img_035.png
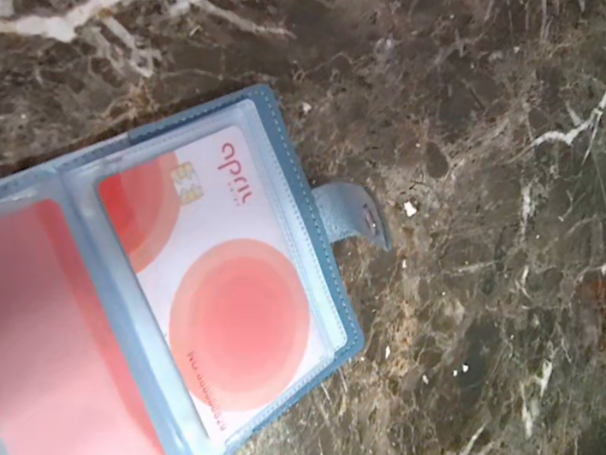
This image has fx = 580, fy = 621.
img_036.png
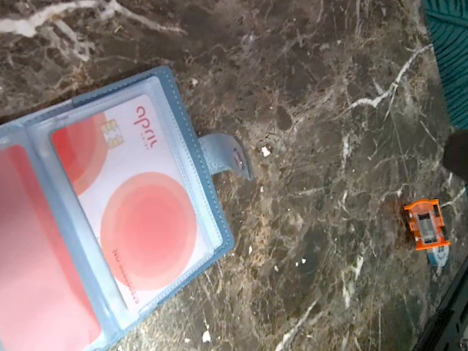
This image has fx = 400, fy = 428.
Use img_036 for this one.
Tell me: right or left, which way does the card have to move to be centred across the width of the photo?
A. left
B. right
B
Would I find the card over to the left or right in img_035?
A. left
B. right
A
